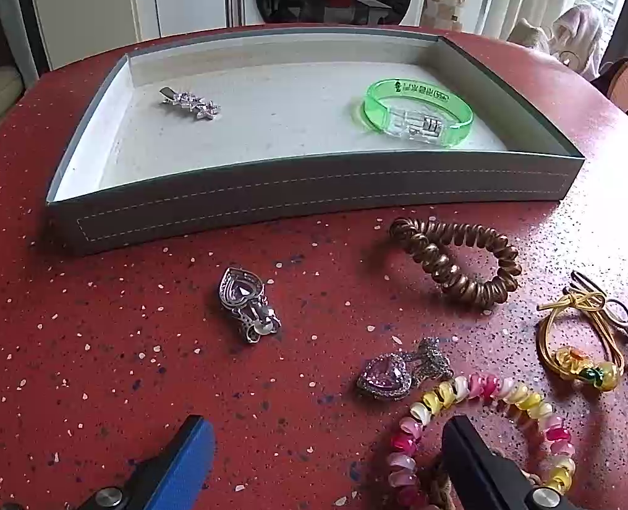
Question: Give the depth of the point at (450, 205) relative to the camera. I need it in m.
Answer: 0.196

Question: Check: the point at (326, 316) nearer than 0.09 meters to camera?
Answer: no

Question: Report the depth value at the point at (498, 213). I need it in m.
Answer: 0.196

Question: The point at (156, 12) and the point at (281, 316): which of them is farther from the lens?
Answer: point at (156, 12)

